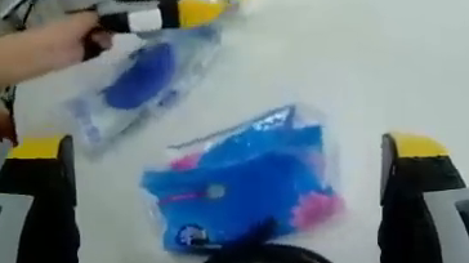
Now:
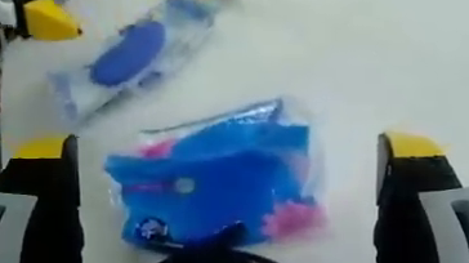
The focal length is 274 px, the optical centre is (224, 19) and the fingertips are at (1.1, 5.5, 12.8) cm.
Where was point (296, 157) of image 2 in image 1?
[313, 154]
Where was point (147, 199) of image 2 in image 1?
[182, 207]
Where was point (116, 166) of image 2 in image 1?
[151, 181]
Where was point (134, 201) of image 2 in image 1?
[171, 211]
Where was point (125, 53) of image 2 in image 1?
[139, 76]
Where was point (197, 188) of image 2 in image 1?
[228, 192]
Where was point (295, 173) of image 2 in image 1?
[313, 168]
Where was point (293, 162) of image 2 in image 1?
[310, 159]
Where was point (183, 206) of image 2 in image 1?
[217, 210]
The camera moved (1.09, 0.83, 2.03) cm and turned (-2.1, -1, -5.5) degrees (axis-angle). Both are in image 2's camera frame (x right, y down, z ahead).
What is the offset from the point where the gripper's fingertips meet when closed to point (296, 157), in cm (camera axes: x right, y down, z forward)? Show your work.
In image 1: (313, 154)
Lens distortion: too large to triangulate
Depth by eye: about 13.7 cm
Right of the camera: about 4.1 cm
Down from the camera: about 7.8 cm
Offset = (right, down, depth) - fingertips = (4.1, 7.8, 13.7) - (1.1, 5.5, 12.8) = (3.0, 2.3, 0.9) cm
Between the fingers? no
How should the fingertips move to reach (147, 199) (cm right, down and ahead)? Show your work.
In image 1: (182, 207)
Lens distortion: too large to triangulate
Depth by eye: about 14.5 cm
Right of the camera: about -5.0 cm
Down from the camera: about 11.7 cm
Offset = (right, down, depth) - fingertips = (-5.0, 11.7, 14.5) - (1.1, 5.5, 12.8) = (-6.1, 6.2, 1.7) cm
Between the fingers? no
